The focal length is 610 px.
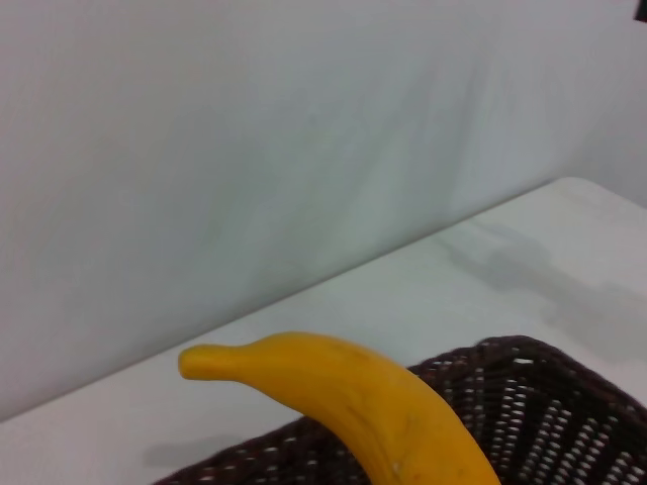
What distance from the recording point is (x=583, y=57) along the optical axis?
77.6 centimetres

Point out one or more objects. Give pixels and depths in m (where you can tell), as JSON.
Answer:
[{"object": "plain pale wall", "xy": [252, 132], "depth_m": 0.516}, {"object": "banana", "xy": [343, 399]}]

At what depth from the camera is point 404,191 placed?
2.292ft

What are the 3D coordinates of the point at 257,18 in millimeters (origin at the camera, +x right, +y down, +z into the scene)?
(-44, -169, 461)

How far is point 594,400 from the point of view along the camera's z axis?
44.5cm

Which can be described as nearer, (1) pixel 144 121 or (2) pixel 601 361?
(1) pixel 144 121

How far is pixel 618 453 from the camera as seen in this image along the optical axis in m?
0.44

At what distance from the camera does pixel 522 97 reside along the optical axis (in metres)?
0.74

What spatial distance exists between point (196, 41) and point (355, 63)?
6.29 inches

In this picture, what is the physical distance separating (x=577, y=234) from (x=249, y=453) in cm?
59.7

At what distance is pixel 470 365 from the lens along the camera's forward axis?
456 mm

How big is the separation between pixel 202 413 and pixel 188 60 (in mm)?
287

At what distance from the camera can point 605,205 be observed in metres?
0.88

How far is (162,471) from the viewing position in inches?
18.76

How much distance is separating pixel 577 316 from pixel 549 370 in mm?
237

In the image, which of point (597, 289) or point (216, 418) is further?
point (597, 289)

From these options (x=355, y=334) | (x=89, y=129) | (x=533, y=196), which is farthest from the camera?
(x=533, y=196)

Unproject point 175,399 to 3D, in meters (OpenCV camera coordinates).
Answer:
(-0.122, 0.133, 0.533)
